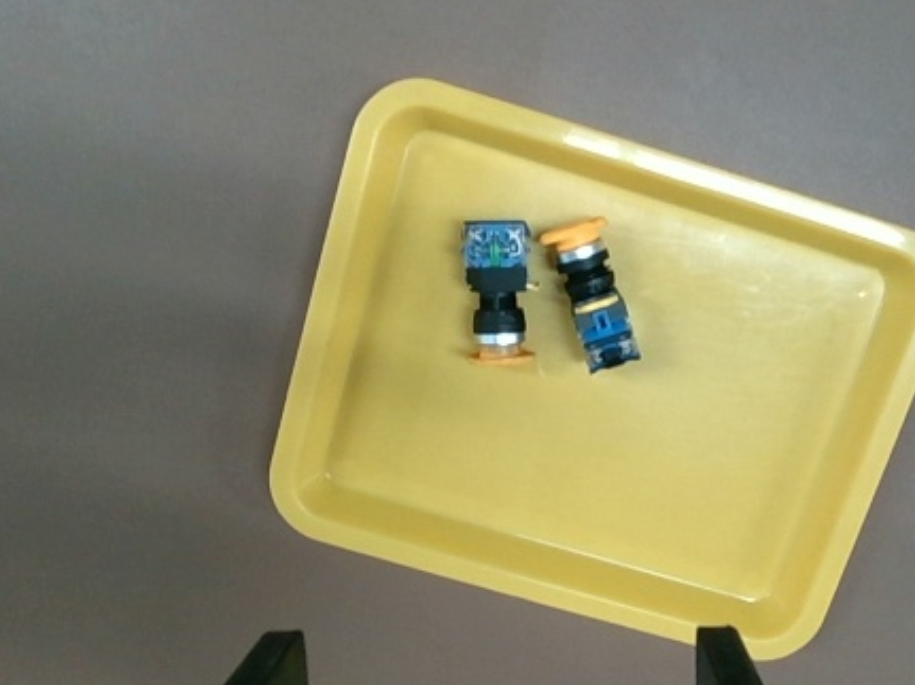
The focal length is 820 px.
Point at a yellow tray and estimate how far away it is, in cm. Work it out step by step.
Pixel: (674, 490)
Opposite edges: (316, 292), (883, 462)
Apparent size = sqrt((883 - 316)**2 + (462 - 292)**2) = 592 px
True size ~ 32.9 cm
Depth = focal length * true size / apparent size = 820 * 32.9 / 592 = 45.6 cm
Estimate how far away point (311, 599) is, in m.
0.506
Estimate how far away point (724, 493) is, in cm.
49.3
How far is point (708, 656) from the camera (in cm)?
13.9
